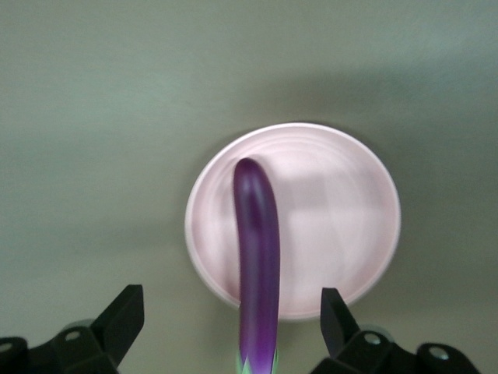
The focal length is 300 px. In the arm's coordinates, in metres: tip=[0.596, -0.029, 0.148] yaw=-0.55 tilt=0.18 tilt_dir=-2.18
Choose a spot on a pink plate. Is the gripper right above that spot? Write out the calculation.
Pink plate: at (343, 219)
Going straight down, the gripper lands at: (240, 234)
Gap right in the image ~ 0.100 m
Gap up in the image ~ -0.004 m
Image right, in the arm's axes = (cos(yaw), sin(yaw)) = (cos(-0.55), sin(-0.55)) = (0.853, -0.523)
Image up, in the arm's axes = (-sin(yaw), cos(yaw)) = (0.523, 0.853)
Move = gap right * image right + gap up * image up = 0.100 * (0.853, -0.523) + (-0.004) * (0.523, 0.853) = (0.083, -0.056) m
Goal = tip + move = (0.596, -0.029) + (0.083, -0.056) = (0.679, -0.085) m
Distance to move = sqrt(0.083**2 + (-0.056)**2) = 0.100 m
Lined up (within 0.02 m)? 0.100 >= 0.02, so no
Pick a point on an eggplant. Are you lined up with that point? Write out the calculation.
Eggplant: at (258, 256)
Going straight down, the gripper lands at: (240, 234)
Gap right in the image ~ 0.015 m
Gap up in the image ~ -0.018 m
Image right, in the arm's axes = (cos(yaw), sin(yaw)) = (cos(-0.55), sin(-0.55)) = (0.853, -0.523)
Image up, in the arm's axes = (-sin(yaw), cos(yaw)) = (0.523, 0.853)
Move = gap right * image right + gap up * image up = 0.015 * (0.853, -0.523) + (-0.018) * (0.523, 0.853) = (0.003, -0.023) m
Goal = tip + move = (0.596, -0.029) + (0.003, -0.023) = (0.599, -0.052) m
Distance to move = sqrt(0.003**2 + (-0.023)**2) = 0.023 m
Lined up (within 0.02 m)? 0.023 >= 0.02, so no
